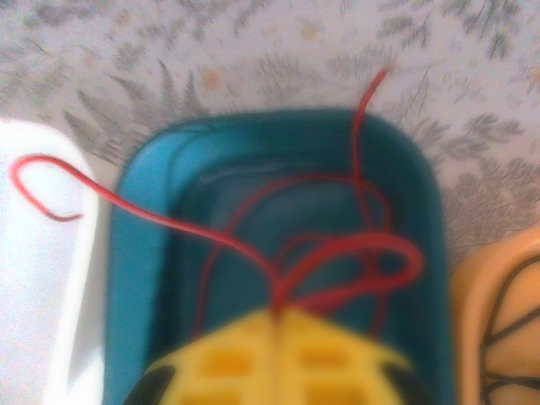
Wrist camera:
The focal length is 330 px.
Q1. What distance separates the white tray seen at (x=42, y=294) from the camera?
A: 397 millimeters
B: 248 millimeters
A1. B: 248 millimeters

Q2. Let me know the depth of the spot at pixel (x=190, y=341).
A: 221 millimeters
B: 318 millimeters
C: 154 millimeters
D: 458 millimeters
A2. A: 221 millimeters

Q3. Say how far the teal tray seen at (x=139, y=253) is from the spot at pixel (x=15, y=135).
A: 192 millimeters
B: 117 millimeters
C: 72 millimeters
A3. B: 117 millimeters

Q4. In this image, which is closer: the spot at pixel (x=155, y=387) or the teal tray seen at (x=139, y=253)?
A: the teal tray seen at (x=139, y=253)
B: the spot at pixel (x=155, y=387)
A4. B: the spot at pixel (x=155, y=387)

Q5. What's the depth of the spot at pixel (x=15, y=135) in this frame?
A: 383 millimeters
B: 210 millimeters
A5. B: 210 millimeters

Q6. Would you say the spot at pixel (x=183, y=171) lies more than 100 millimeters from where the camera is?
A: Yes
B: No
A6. A: Yes

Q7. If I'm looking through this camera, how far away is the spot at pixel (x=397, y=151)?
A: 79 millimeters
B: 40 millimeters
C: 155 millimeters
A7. C: 155 millimeters

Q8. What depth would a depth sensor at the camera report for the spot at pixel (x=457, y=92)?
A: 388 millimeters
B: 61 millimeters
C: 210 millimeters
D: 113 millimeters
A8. C: 210 millimeters

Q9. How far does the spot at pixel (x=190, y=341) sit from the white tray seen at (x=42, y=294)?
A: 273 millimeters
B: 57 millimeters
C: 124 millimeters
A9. C: 124 millimeters

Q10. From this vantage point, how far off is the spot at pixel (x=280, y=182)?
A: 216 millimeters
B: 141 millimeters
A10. A: 216 millimeters

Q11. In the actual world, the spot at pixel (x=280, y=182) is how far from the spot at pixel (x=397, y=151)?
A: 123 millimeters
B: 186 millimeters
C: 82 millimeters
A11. C: 82 millimeters

